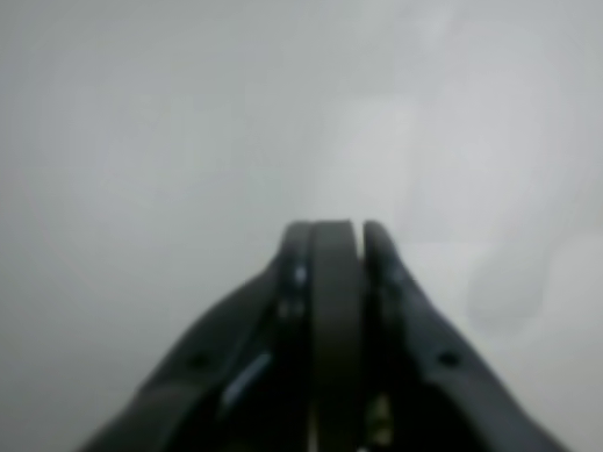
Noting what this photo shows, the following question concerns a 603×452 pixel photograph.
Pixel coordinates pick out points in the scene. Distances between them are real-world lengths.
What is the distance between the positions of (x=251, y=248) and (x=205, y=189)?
1.9cm

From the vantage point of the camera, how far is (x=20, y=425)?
15.3 centimetres

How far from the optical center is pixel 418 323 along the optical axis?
0.291ft

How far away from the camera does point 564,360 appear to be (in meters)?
0.15

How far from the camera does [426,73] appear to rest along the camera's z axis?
169mm

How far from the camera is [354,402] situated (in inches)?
3.68

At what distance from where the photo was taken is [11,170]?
168 millimetres

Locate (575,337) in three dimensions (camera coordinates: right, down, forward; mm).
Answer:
(69, 28, 152)

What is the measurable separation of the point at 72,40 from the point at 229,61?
0.04 metres

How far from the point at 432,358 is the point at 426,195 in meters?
0.09

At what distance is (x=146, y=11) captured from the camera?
0.18 m

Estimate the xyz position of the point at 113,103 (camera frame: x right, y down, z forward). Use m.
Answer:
(-0.048, -0.031, 0.170)

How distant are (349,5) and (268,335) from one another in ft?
0.37

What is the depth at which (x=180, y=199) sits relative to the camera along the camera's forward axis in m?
0.16

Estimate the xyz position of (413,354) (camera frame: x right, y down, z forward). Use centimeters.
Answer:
(1.5, 1.7, 8.2)

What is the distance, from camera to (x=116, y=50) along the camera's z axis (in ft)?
0.57

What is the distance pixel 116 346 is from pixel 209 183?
4.7 centimetres

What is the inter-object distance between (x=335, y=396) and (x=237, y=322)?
0.02 m
